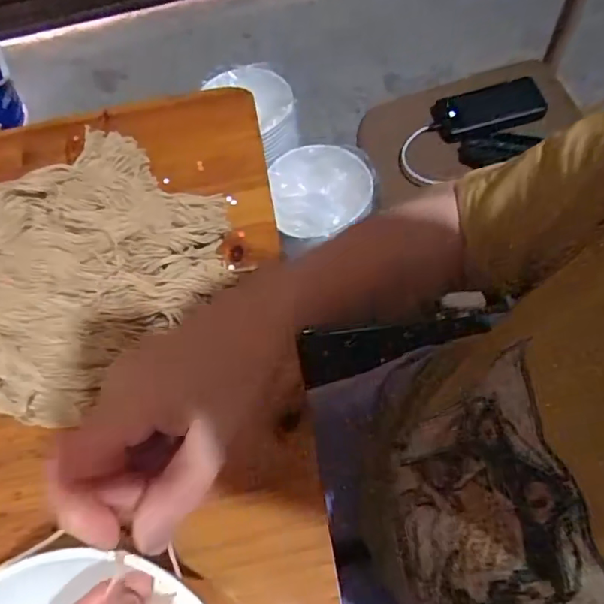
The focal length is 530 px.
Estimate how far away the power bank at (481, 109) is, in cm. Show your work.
Edge pixels: (433, 124), (543, 95)
Actual size ≈ 18.1 cm
Size in the image = √((543 − 433)² + (124 − 95)²) = 114 px
Distance = focal length × actual size / size in the image = 530 × 18.1 / 114 = 84.1 cm
